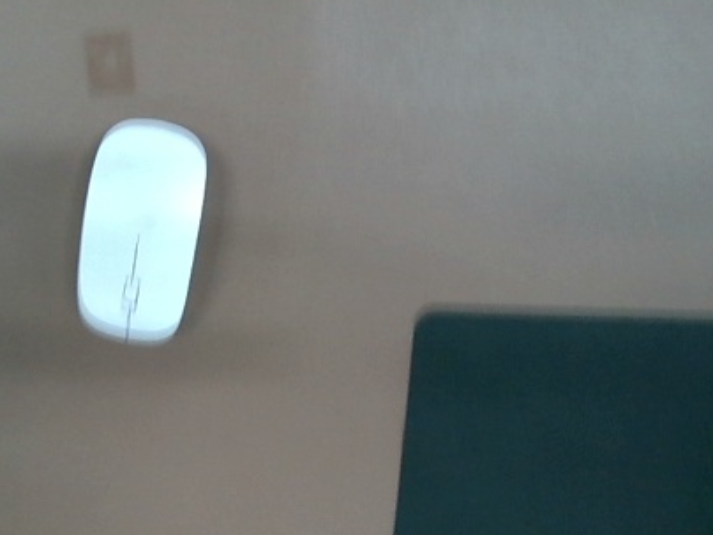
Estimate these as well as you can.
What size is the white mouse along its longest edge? 4.6 inches
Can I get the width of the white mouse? 2.3 inches
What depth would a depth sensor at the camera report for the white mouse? 13.7 inches
